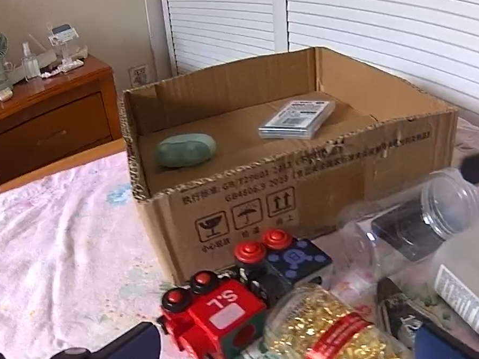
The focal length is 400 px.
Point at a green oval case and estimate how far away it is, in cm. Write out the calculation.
Location: (185, 150)
Endpoints: (154, 154), (216, 147)
Size in the image = sqrt((216 - 154)^2 + (154 - 147)^2) = 62 px
Actual size ≈ 5.8 cm
Depth = focal length * actual size / size in the image = 400 * 5.8 / 62 = 37.4 cm
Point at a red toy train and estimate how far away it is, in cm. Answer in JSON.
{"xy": [212, 319], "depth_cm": 21.4}
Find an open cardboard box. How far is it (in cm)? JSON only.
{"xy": [292, 194], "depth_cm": 26.4}
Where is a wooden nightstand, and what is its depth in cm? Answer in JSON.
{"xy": [46, 125], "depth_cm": 94.9}
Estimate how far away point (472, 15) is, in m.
0.478
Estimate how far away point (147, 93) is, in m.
0.405
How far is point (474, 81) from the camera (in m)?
0.534
